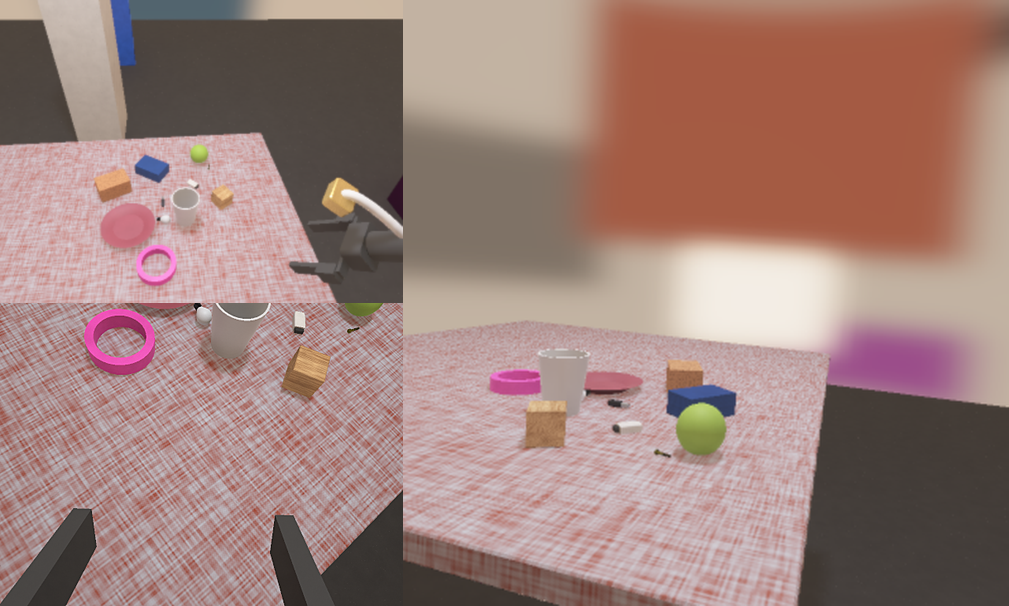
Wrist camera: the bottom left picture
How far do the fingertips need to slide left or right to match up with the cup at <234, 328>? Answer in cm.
right: 4.6 centimetres
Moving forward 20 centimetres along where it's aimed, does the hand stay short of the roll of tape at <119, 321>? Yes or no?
yes
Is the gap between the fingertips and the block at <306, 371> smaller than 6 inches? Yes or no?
no
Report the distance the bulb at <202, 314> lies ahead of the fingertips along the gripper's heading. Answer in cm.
40.1 centimetres
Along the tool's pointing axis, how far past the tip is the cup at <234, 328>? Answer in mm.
319 millimetres
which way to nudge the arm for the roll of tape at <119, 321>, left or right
left
